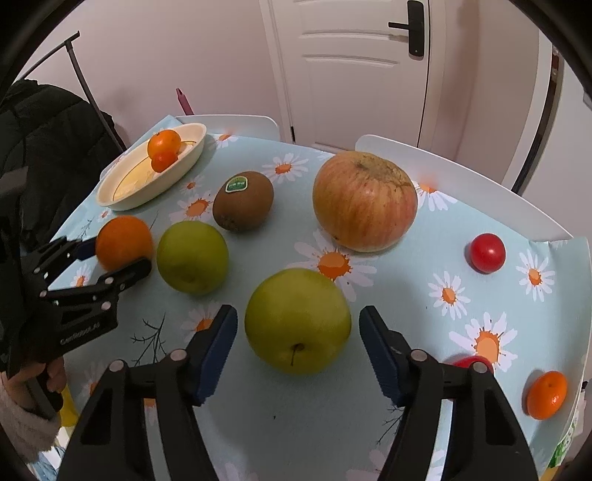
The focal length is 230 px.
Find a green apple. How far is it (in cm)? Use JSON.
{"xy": [296, 316], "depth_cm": 9.2}
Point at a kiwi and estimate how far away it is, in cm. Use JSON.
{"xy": [243, 202], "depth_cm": 16.3}
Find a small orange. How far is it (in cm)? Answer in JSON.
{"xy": [124, 239], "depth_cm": 15.1}
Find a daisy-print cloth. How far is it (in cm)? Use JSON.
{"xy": [268, 424], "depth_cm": 10.2}
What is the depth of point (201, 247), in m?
0.130
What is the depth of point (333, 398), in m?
0.108
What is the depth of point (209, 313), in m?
0.149
